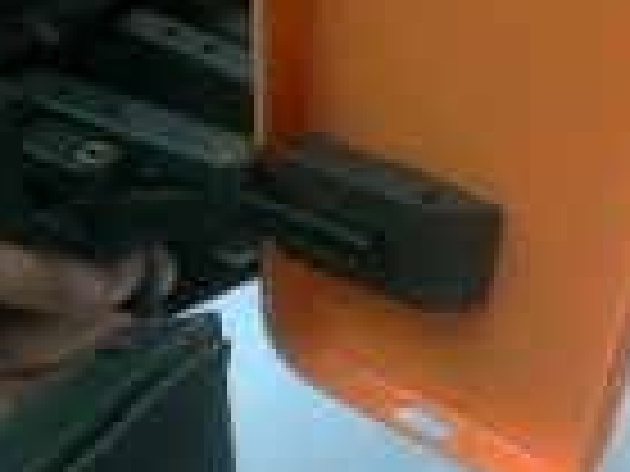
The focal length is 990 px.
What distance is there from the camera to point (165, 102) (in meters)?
0.210

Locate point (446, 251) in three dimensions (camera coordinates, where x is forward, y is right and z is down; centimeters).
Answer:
(16.8, 2.3, 0.3)

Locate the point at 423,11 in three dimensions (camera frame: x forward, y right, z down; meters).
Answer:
(0.158, 0.018, -0.035)

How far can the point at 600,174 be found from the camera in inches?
5.93

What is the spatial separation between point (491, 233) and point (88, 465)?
0.107 m

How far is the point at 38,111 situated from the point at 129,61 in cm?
3.1

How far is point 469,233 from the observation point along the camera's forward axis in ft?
0.547

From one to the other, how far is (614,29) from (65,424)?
0.097 metres

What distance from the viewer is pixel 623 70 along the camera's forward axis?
0.141 meters

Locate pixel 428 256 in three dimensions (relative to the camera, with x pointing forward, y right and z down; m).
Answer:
(0.170, 0.020, 0.003)

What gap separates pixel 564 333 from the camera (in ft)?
0.556

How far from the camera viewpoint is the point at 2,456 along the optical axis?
7.3cm

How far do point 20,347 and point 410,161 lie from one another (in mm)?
108

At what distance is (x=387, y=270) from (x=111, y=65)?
0.238ft

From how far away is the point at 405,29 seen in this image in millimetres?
163

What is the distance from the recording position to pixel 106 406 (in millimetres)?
79

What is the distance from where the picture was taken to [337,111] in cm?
17.8
